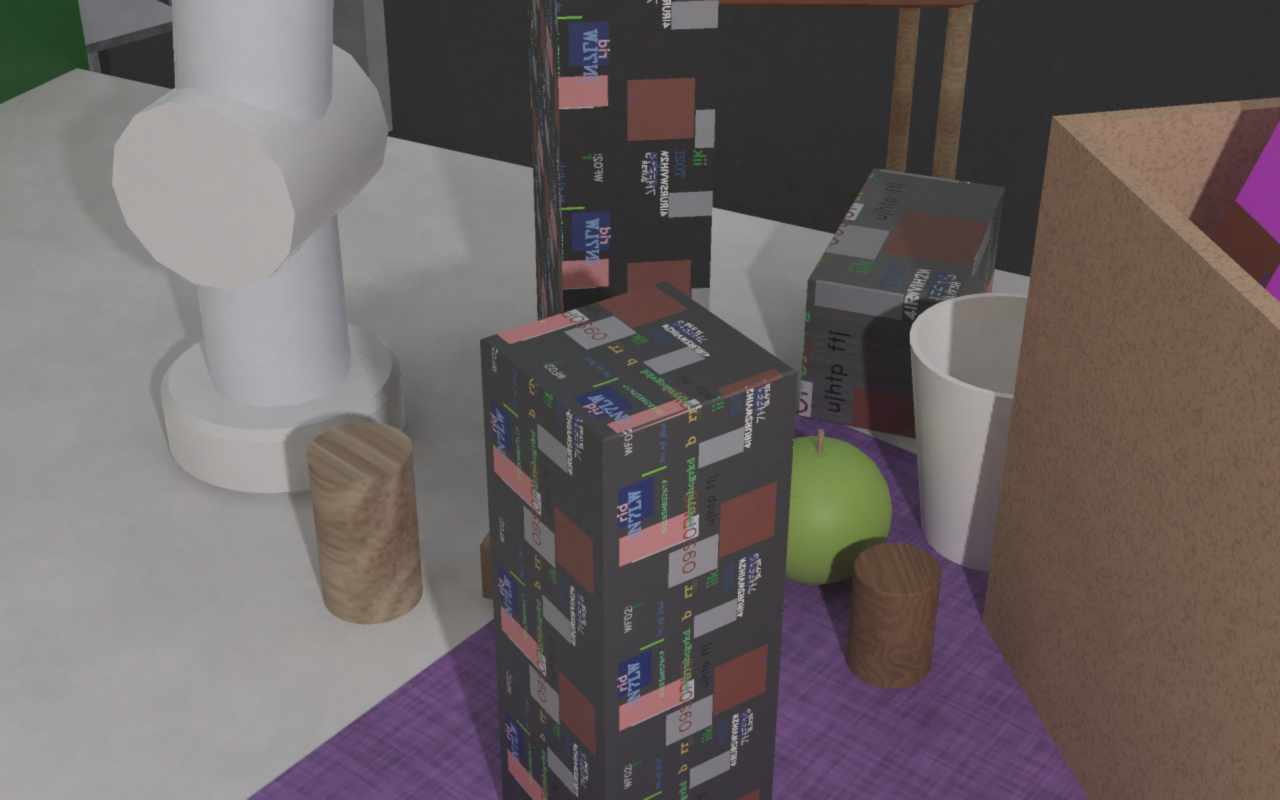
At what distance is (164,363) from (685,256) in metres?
0.324

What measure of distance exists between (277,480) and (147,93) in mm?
510

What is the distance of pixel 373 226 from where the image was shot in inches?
40.07

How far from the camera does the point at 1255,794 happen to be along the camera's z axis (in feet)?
1.668

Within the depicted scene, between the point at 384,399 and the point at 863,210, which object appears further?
the point at 863,210

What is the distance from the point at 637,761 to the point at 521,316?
42.3 cm

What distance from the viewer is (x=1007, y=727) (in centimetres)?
65.7

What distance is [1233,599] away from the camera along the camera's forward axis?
509mm

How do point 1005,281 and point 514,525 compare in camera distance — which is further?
point 1005,281

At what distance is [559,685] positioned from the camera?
54.2 cm

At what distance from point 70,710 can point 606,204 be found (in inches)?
11.07

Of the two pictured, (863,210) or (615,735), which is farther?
(863,210)

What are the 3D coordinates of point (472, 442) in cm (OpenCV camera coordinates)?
(-7.9, 2.0, 82.3)

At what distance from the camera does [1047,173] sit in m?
0.603

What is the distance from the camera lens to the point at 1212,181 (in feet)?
2.008

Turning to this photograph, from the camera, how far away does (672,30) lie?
25.27 inches

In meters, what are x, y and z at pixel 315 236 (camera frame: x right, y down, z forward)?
(-0.140, -0.071, 0.754)
